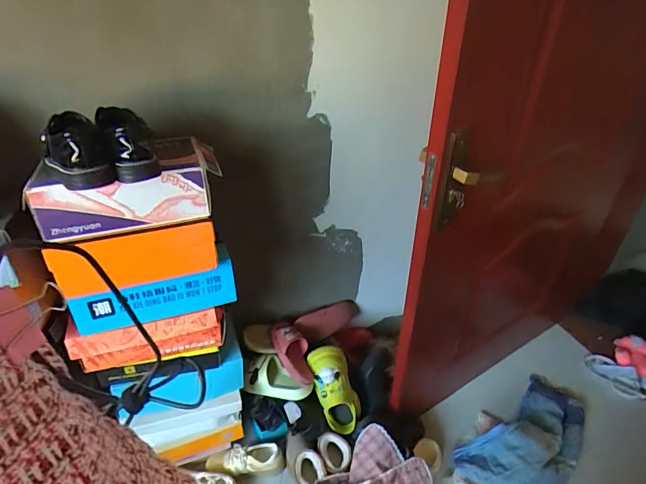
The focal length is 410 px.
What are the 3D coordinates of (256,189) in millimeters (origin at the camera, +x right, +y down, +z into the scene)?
(-190, -148, 1177)

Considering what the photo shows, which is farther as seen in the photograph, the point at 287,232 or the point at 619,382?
the point at 619,382

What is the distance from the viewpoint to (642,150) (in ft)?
4.402

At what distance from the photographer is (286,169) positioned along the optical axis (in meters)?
1.119

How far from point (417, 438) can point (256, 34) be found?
119.3 cm

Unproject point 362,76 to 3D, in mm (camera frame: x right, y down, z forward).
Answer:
(96, -404, 1014)

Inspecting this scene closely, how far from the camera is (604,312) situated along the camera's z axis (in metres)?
1.717

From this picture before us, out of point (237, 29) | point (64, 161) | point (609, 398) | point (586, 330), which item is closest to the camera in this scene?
point (64, 161)

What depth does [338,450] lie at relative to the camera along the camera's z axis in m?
1.267

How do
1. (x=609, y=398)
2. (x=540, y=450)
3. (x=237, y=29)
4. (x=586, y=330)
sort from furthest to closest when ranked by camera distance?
(x=586, y=330) → (x=609, y=398) → (x=540, y=450) → (x=237, y=29)

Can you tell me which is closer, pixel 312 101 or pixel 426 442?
pixel 312 101

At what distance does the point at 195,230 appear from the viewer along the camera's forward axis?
81.4 centimetres

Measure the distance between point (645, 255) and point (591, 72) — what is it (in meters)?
1.724

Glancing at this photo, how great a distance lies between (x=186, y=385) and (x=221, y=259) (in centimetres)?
39.4

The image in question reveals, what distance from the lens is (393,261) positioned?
1.540 metres

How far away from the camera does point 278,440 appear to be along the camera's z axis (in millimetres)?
1326

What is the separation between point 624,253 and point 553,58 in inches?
66.30

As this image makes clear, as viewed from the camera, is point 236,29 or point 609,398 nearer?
point 236,29

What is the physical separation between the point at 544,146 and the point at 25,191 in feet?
3.450

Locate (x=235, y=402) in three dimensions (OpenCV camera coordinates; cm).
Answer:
(-24.7, 45.5, 117.5)

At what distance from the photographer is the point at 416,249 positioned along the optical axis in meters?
1.004

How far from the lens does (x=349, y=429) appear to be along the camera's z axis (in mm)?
1310

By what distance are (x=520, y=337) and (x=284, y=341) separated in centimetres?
100.0
